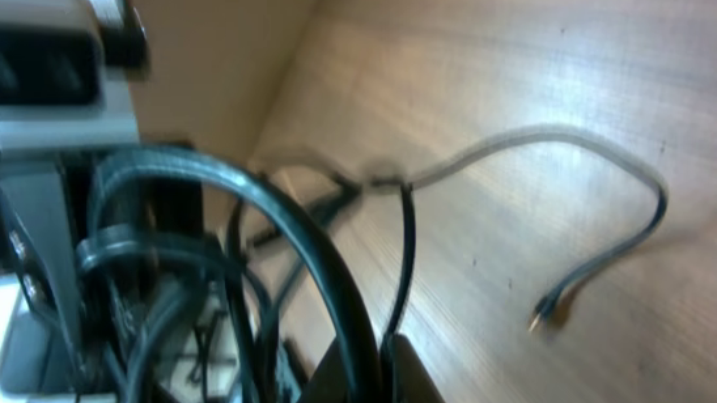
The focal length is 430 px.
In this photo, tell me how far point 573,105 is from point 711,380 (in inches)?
9.18

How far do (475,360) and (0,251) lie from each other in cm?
36.3

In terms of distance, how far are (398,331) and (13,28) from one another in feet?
1.40

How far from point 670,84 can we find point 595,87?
57 millimetres

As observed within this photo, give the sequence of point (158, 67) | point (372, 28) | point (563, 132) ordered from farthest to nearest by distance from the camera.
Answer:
point (158, 67) → point (372, 28) → point (563, 132)

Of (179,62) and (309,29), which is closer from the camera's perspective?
(179,62)

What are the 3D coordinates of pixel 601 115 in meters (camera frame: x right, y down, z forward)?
(0.208, -0.073, 0.353)

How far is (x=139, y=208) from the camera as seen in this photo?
151 mm

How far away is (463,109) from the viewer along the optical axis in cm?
47.3

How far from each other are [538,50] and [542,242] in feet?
0.63

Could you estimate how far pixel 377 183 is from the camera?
1.847 ft

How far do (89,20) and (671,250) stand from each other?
1.196 ft

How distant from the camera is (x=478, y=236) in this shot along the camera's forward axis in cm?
42.5

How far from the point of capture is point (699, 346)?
0.27 meters

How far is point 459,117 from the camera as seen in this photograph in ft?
1.56

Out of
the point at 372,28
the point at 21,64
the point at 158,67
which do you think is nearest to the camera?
the point at 21,64

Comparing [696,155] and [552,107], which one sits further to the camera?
[552,107]

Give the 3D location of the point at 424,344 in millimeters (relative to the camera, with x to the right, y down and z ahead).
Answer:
(71, 152, 449)

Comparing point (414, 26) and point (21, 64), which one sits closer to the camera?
point (21, 64)

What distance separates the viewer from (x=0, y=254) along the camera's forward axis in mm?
184

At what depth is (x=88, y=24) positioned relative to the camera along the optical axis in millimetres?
152

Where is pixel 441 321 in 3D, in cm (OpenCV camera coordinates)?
(8.7, 12.4, 43.8)

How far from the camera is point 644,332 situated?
29.7cm
